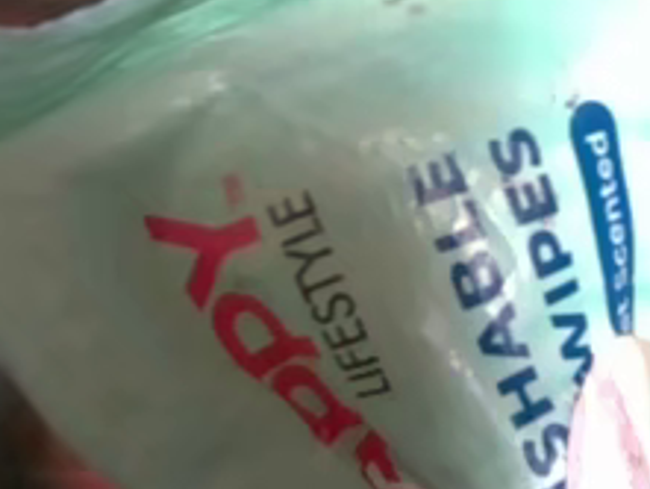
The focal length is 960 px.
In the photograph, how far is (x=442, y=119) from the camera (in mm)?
68

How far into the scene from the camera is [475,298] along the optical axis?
67mm

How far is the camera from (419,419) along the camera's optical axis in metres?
0.068

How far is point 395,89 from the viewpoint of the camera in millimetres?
69

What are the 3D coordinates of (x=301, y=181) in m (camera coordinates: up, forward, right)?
(0.004, 0.069, -0.001)

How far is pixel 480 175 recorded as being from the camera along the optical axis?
0.221ft

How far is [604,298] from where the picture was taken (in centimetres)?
7.0

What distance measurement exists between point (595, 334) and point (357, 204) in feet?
0.066

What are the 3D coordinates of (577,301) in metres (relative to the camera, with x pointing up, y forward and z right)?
(-0.004, 0.069, 0.019)

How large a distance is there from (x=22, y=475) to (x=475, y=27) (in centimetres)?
37.1

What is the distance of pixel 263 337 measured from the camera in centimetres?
7.0

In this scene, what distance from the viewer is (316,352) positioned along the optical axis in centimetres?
6.9

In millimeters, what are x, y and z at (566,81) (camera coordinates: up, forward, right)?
(12, 69, 18)

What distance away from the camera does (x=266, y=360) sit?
71mm
